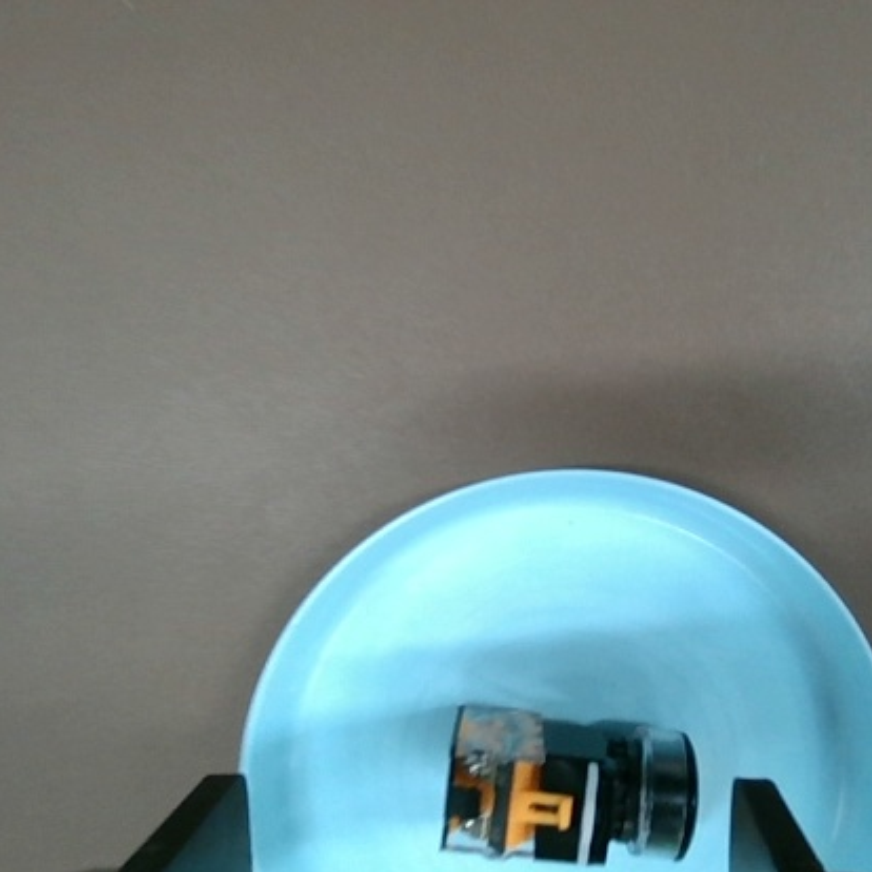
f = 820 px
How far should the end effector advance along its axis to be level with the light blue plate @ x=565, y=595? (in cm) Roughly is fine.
8 centimeters
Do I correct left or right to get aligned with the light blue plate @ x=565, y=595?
right
